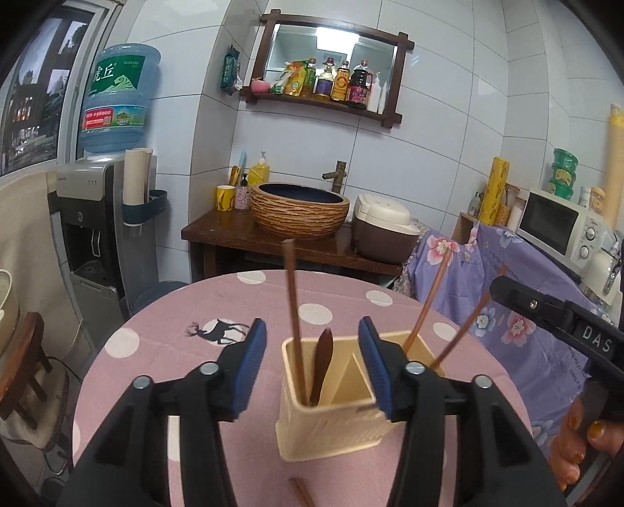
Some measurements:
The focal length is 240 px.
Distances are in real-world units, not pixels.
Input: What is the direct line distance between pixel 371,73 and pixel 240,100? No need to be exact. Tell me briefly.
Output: About 25 inches, straight-line.
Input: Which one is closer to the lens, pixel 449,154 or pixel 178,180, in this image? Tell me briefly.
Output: Pixel 178,180, I think.
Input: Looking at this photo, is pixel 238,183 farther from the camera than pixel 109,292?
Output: Yes.
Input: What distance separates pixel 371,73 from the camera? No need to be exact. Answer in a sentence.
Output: I'd say 32 inches.
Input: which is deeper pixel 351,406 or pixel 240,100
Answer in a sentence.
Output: It would be pixel 240,100.
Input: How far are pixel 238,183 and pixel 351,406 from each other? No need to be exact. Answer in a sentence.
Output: They're about 43 inches apart.
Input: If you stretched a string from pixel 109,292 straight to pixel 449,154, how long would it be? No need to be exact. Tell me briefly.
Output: Just about 64 inches.
